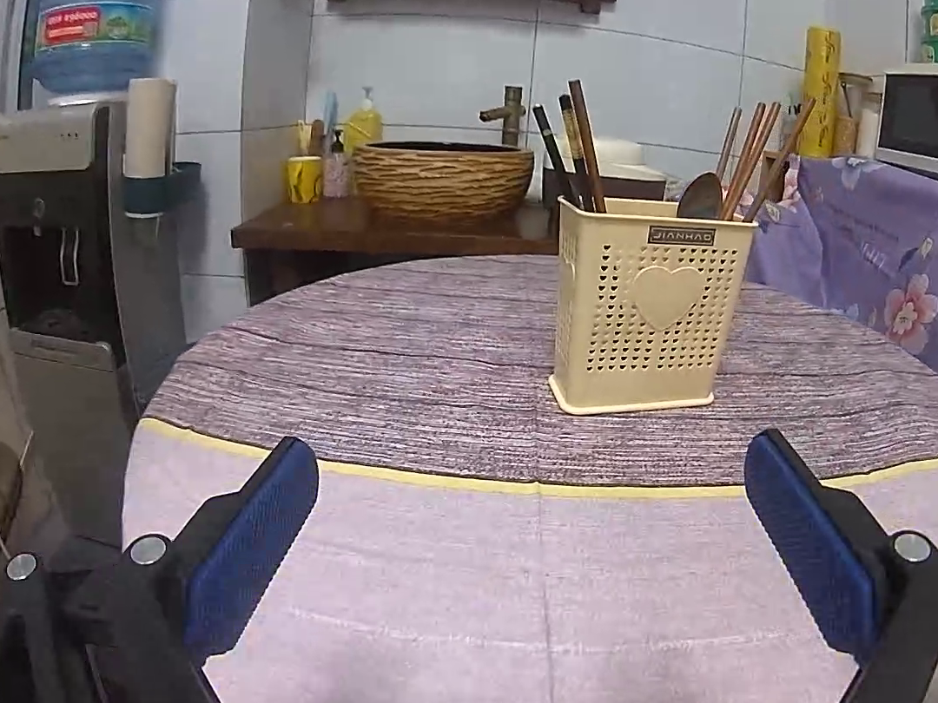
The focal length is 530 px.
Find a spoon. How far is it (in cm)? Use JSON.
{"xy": [701, 202], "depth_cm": 40.9}
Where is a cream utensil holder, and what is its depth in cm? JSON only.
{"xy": [648, 280], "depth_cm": 36.6}
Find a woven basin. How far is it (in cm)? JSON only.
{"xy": [454, 182], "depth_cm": 94.5}
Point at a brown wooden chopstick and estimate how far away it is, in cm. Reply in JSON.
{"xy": [595, 190], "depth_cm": 34.6}
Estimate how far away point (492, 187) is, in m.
0.987
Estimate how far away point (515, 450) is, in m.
0.344
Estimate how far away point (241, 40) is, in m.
0.836
